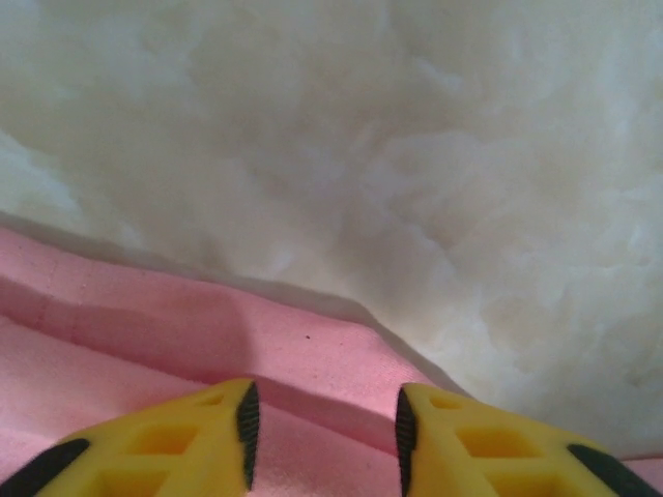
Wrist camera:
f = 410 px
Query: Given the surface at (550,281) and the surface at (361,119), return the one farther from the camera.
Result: the surface at (550,281)
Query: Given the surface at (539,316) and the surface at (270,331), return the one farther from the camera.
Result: the surface at (539,316)
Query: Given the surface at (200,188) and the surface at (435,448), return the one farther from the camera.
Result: the surface at (200,188)
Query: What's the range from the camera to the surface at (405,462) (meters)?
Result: 0.086 metres
